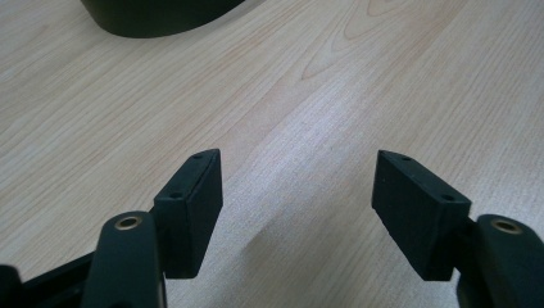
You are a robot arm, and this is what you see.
(1) Give the depth of the point at [184, 58] relative to the camera. (in millimeters)
Solution: Approx. 193 millimeters.
(2) I want to know how far the point at [313, 257] is from the camera. (in millimeters)
Solution: Approx. 115 millimeters.
(3) Determine whether the point at [246, 116] or the point at [408, 243] is closer to the camera.
Solution: The point at [408, 243].
